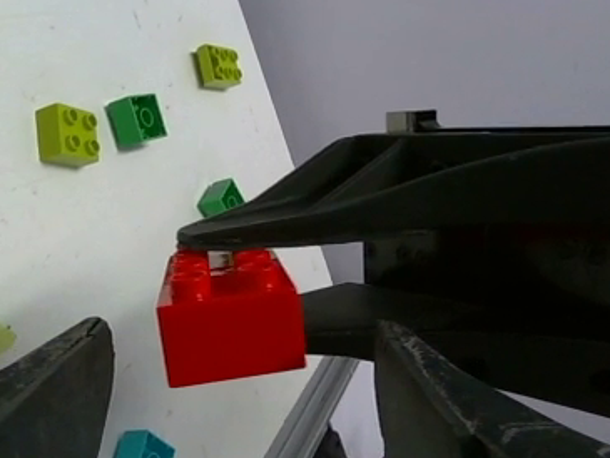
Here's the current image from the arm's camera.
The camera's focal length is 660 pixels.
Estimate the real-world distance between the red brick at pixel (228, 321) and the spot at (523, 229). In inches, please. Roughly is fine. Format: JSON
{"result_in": 4}
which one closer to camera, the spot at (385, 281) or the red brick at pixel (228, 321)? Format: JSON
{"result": "red brick at pixel (228, 321)"}
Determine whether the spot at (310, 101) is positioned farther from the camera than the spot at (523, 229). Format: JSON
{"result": true}
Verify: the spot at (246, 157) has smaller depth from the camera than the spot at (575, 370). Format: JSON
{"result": false}
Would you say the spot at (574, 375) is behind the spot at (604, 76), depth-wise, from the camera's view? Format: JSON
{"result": false}
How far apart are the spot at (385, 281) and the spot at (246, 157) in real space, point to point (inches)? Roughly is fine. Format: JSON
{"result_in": 16}
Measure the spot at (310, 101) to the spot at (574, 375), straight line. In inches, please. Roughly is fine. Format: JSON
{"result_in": 24}
